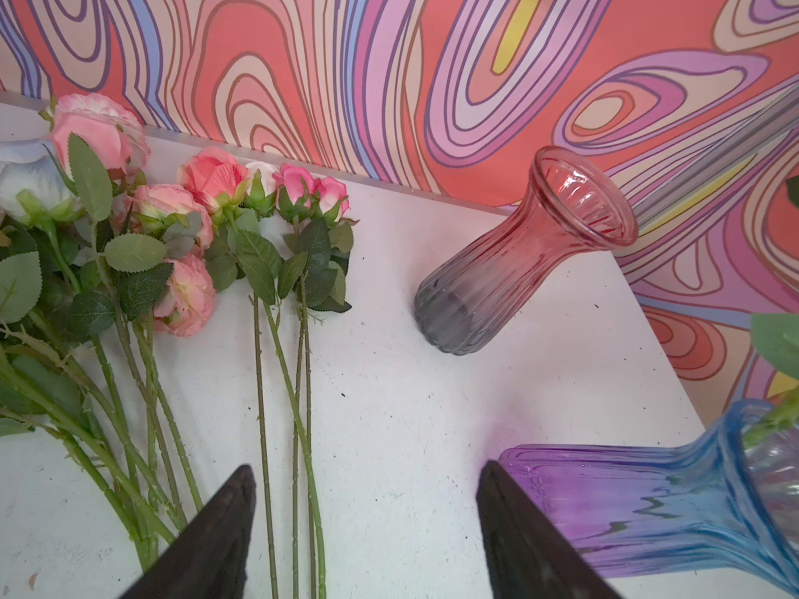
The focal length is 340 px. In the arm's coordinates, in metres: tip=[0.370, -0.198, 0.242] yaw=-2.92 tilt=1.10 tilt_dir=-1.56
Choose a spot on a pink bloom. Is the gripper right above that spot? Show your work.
Pink bloom: pixel (183, 313)
Where the gripper would land: (256, 520)
Error right in the picture ≈ -0.089 m
Error up in the picture ≈ 0.140 m
Picture right, in the arm's axes = (cos(yaw), sin(yaw)) = (cos(-2.92), sin(-2.92)) = (-0.976, -0.220)
Picture up, in the arm's axes = (-sin(yaw), cos(yaw)) = (0.220, -0.976)
Move = error right * picture right + error up * picture up = -0.089 * (-0.976, -0.220) + 0.140 * (0.220, -0.976) = (0.118, -0.117) m
Goal = tip + move = (0.370, -0.198) + (0.118, -0.117) = (0.488, -0.315) m
Distance to move = sqrt(0.118^2 + (-0.117)^2) = 0.166 m
Lined up (within 0.02 m)? 0.166 >= 0.02, so no
